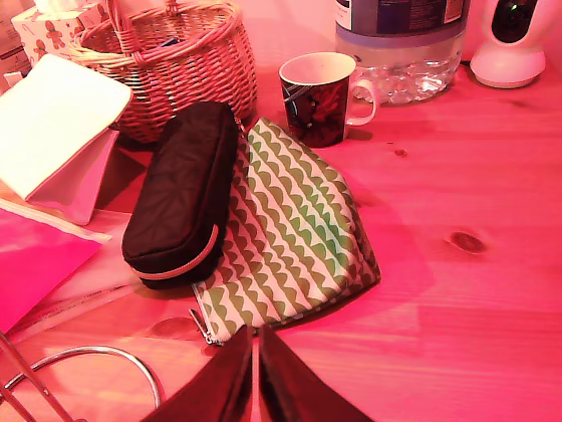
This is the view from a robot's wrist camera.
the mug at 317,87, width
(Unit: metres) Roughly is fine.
0.10 m.
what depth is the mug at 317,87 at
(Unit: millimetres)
467 mm.
